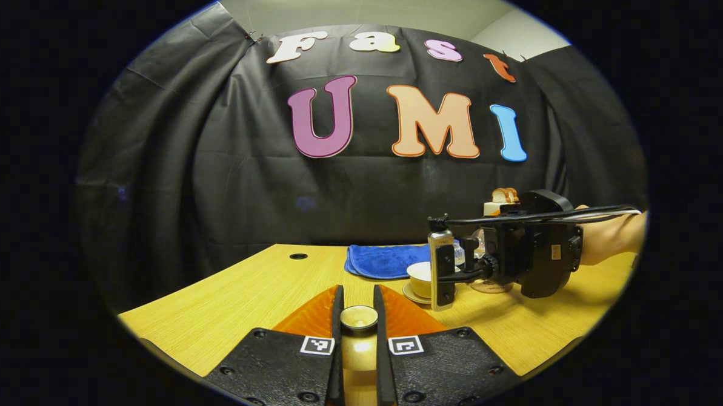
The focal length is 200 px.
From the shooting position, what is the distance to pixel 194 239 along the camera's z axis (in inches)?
18.70

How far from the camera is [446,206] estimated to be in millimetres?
619

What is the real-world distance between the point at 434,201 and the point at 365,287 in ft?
1.378

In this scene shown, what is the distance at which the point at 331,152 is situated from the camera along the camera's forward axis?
0.596 meters

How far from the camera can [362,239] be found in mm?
631

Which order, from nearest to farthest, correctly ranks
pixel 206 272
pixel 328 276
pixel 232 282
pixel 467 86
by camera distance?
1. pixel 232 282
2. pixel 328 276
3. pixel 206 272
4. pixel 467 86

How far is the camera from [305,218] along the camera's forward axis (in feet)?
2.035

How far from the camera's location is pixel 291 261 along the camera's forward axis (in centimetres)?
46.5

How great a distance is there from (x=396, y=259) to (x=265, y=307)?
0.285 meters

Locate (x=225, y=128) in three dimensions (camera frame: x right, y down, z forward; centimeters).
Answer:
(-49.7, -31.3, 53.4)

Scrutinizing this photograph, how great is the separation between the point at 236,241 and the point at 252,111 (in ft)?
1.841

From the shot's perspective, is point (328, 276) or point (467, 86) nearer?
point (328, 276)

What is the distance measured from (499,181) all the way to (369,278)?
0.630 m

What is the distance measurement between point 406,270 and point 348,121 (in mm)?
468

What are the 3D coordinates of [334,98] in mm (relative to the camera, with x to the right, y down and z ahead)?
(-83, -366, 516)

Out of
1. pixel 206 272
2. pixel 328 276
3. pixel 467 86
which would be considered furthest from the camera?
pixel 467 86

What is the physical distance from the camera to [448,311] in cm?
21.8

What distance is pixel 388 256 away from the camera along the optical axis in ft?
1.390

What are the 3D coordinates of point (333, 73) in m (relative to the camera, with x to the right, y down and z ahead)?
(-0.107, -0.582, 0.598)

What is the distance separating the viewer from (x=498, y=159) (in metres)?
0.605

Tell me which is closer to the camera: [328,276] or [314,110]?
[328,276]

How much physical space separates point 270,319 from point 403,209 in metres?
0.523
